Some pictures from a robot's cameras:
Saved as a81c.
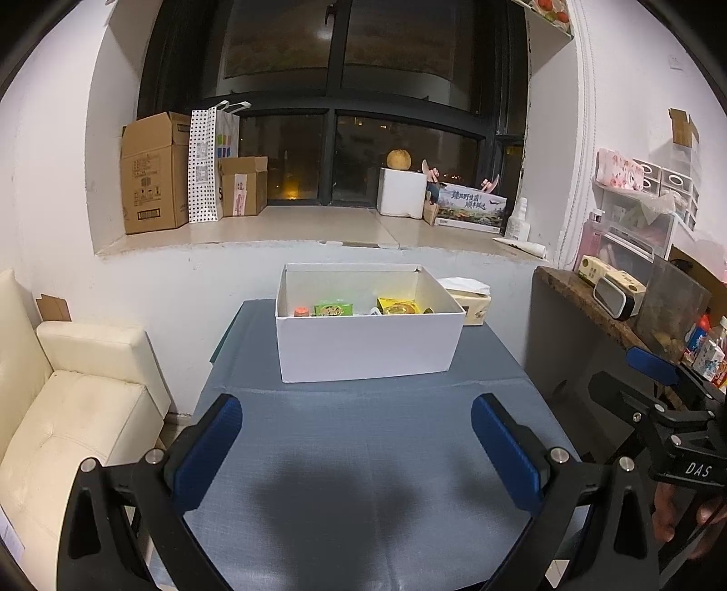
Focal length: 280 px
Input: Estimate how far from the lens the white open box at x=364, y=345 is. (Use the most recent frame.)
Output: 40.6 cm.
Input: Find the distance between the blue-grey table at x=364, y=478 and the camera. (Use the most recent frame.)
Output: 29.2 cm.
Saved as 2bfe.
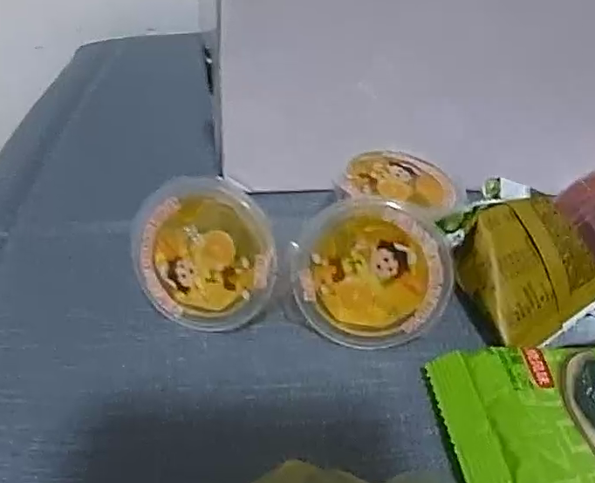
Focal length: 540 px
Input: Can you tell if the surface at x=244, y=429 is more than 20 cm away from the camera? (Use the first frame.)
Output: Yes.
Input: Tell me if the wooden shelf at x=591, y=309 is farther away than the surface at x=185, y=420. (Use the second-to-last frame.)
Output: No.
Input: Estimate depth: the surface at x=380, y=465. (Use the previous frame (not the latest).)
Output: 31.0 cm.
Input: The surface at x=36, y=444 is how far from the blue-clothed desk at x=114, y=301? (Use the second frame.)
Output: 5.8 cm.
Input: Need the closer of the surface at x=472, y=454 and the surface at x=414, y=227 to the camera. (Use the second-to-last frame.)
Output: The surface at x=472, y=454.
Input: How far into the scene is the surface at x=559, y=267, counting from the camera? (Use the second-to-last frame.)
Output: 76.0 cm.
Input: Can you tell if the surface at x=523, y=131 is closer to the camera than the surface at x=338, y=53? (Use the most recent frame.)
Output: No.
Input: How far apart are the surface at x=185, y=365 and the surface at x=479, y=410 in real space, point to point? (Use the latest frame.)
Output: 8.5 cm.
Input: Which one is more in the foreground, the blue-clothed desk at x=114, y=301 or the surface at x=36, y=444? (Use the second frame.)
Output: The surface at x=36, y=444.
